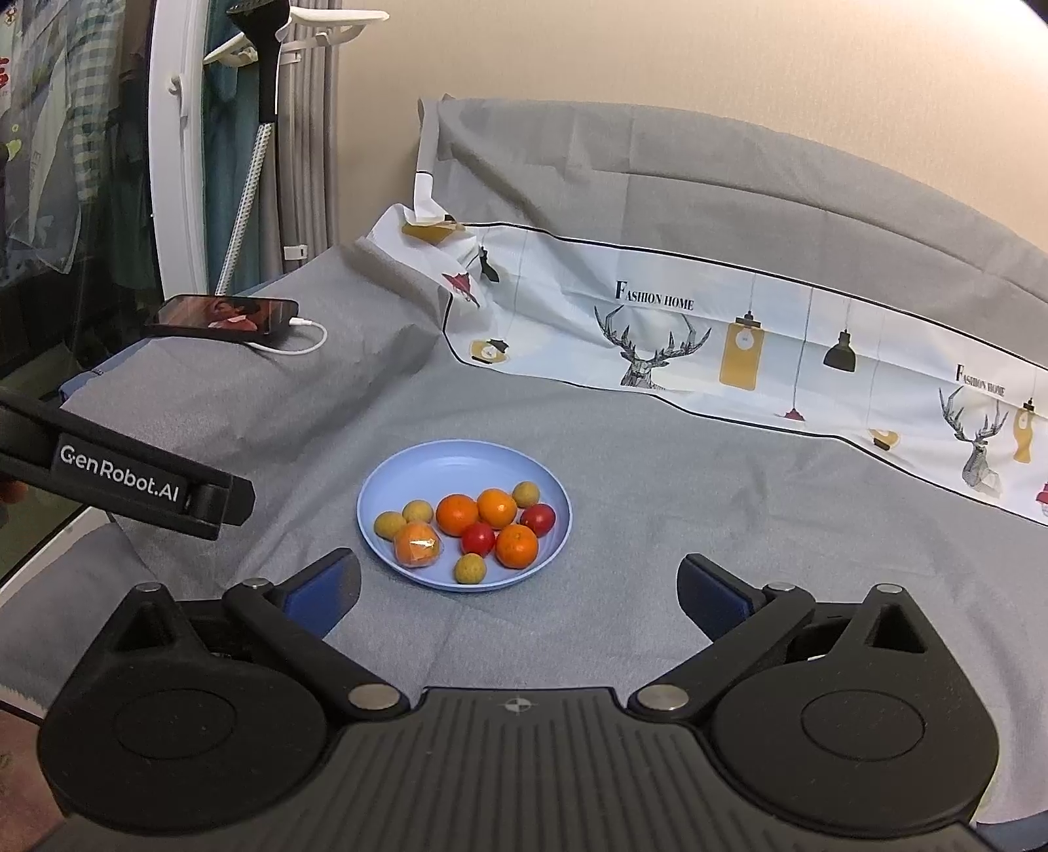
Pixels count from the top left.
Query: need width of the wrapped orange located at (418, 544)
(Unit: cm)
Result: 3.9 centimeters
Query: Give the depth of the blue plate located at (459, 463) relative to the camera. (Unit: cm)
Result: 50.2 centimeters
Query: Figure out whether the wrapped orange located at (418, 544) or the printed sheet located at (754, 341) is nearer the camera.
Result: The wrapped orange
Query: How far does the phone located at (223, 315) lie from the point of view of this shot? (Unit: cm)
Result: 39.8 centimeters
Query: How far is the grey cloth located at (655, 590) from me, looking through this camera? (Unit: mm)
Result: 397 millimeters
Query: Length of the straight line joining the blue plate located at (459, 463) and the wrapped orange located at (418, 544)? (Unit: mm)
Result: 138 millimeters
